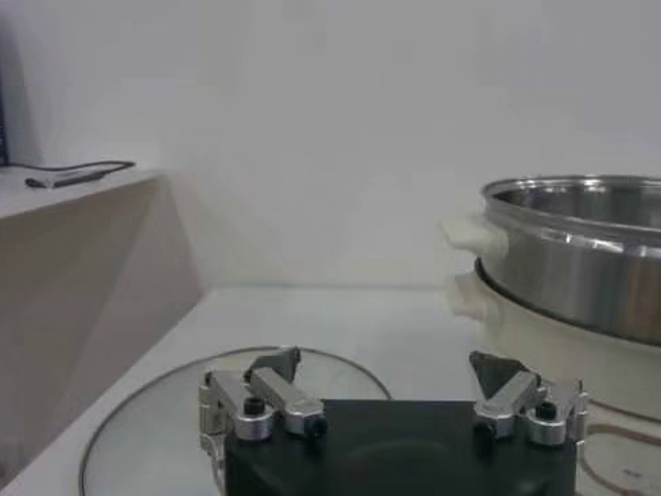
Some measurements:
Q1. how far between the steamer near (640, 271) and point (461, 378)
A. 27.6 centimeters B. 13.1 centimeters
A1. A.

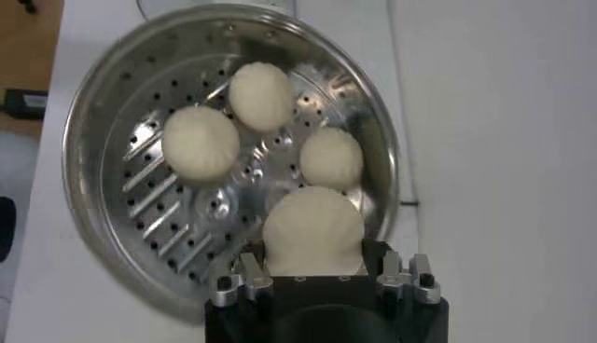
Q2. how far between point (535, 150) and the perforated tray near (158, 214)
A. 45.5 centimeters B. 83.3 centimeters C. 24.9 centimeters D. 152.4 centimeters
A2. A.

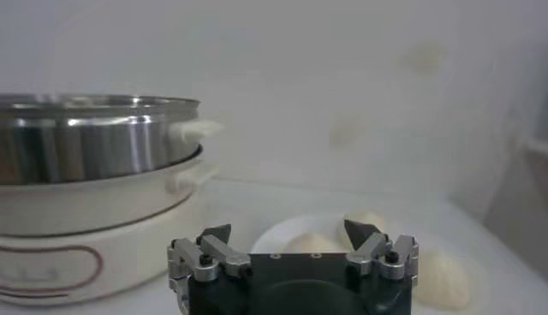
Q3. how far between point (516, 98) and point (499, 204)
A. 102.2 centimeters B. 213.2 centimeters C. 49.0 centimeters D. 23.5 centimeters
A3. D.

